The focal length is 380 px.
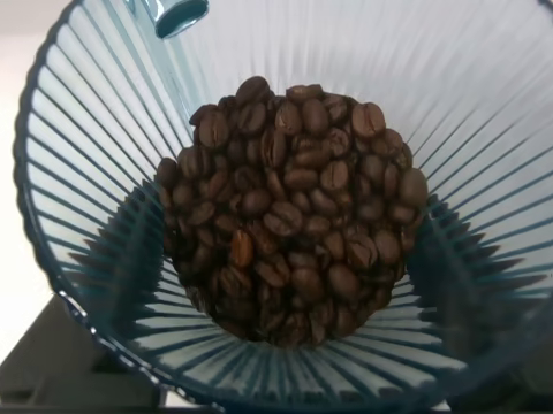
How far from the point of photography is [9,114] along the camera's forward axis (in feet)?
0.603

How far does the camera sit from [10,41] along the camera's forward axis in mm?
200

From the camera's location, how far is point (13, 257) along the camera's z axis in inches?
6.22

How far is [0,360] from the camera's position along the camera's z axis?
14.3 cm

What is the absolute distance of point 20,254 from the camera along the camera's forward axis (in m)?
0.159
